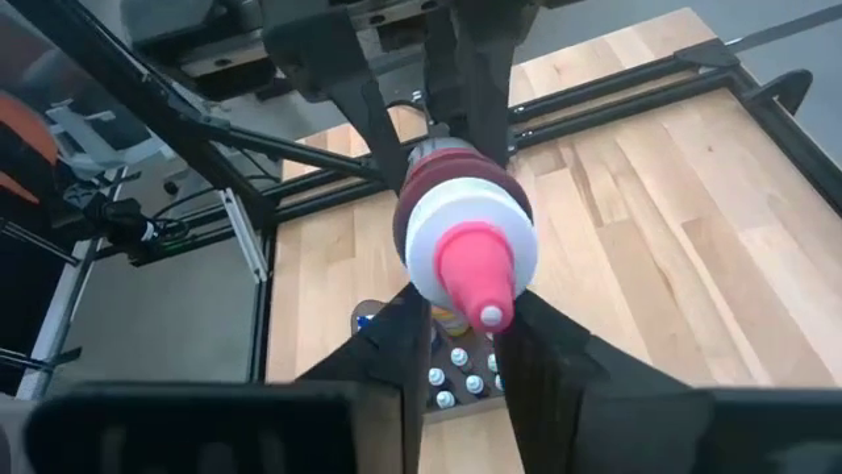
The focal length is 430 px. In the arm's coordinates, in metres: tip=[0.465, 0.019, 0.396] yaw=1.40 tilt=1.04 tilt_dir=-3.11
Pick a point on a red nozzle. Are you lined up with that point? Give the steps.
Red nozzle: at (475, 261)
Spot straight below the gripper: (461, 308)
Error right in the picture: about 0.010 m
Error up in the picture: about -0.007 m (measured parallel to the ground, though from here the point appears above the landing spot)
Picture right, in the arm's axes = (cos(yaw), sin(yaw)) = (cos(1.40), sin(1.40)) = (0.170, 0.985)
Picture up, in the arm's axes = (-sin(yaw), cos(yaw)) = (-0.985, 0.170)
Move = error right * picture right + error up * picture up = 0.010 * (0.170, 0.985) + (-0.007) * (-0.985, 0.170) = (0.009, 0.009) m
New position = tip + move = (0.465, 0.019) + (0.009, 0.009) = (0.474, 0.028) m
Distance to move = sqrt(0.009^2 + 0.009^2) = 0.013 m
Lined up (within 0.02 m)? 0.013 < 0.02, so yes
